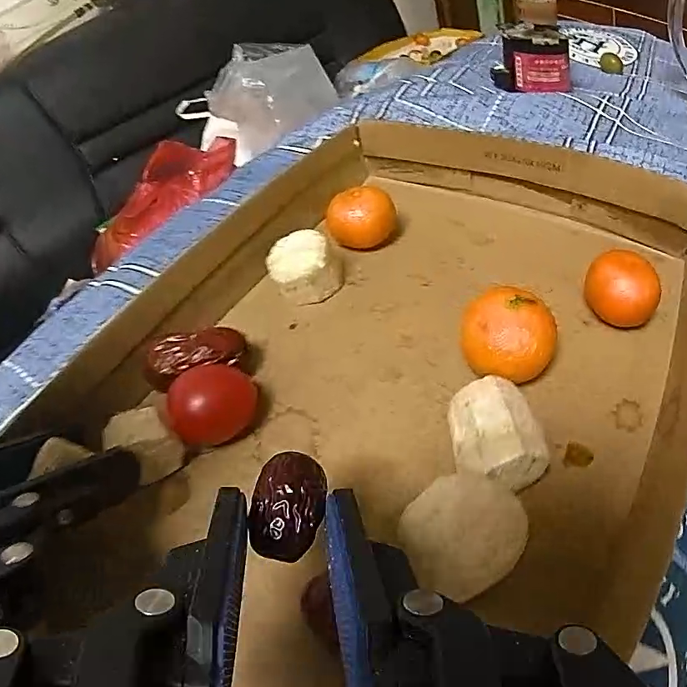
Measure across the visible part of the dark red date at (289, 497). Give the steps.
Physical size ≈ 2.8 cm
Edge pixels: (275, 560), (300, 452)
Size in pixels = √((300 - 275)² + (560 - 452)²) = 111 px
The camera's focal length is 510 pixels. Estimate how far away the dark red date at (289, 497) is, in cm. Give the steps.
Depth = focal length × physical size / size in pixels = 510 × 2.8 / 111 = 12.9 cm
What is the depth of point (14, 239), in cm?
87.0
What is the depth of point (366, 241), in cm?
23.7
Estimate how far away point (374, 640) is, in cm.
7.0
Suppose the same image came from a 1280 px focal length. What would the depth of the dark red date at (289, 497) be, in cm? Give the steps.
Depth = focal length × physical size / size in pixels = 1280 × 2.8 / 111 = 32.3 cm
